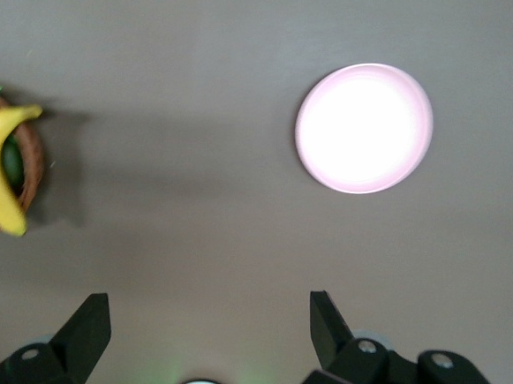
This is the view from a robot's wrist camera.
**Can you tell me which way the gripper should slide sideways to line up with the pink plate at pixel (365, 125)?
[A] left
[B] right**
B

**Would the gripper fingertips undershoot the pink plate at pixel (365, 125) given a forward move of 200 mm?
[A] Yes
[B] No**
A

